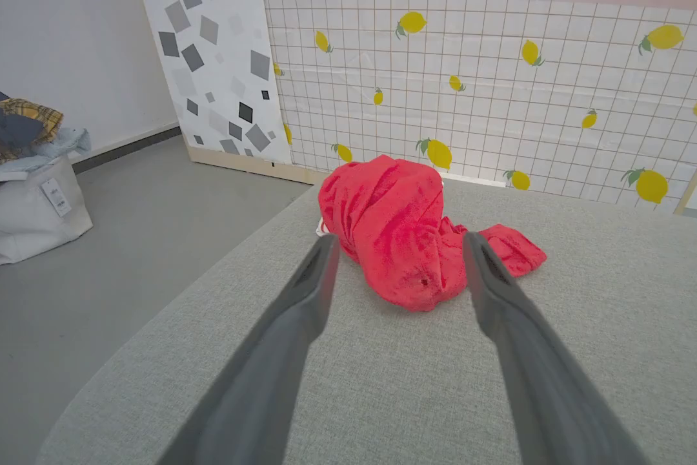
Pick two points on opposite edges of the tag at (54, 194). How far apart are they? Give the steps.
Real span ≈ 10.7 cm
Endpoints: (45, 181), (67, 212)
Span in pixels = sqrt((67 - 45)^2 + (212 - 181)^2) = 38 px
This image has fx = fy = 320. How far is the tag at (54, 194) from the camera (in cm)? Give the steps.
Depth = focal length * real span / span in pixels = 320 * 10.7 / 38 = 90.1 cm
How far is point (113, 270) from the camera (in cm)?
89.8
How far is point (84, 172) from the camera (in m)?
1.48
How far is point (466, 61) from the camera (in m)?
0.83
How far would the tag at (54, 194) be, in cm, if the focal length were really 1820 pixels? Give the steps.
Depth = focal length * real span / span in pixels = 1820 * 10.7 / 38 = 512.5 cm
